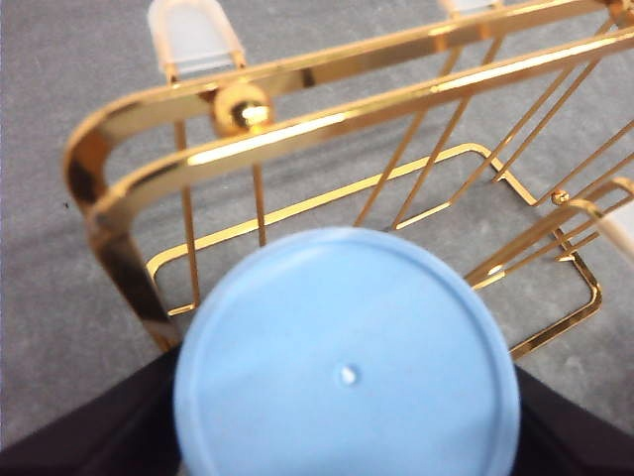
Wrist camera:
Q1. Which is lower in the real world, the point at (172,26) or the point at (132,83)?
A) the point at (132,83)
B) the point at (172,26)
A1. A) the point at (132,83)

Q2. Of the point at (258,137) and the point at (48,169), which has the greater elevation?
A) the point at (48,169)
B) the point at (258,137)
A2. B) the point at (258,137)

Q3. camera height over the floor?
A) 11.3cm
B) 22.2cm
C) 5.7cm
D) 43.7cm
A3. B) 22.2cm

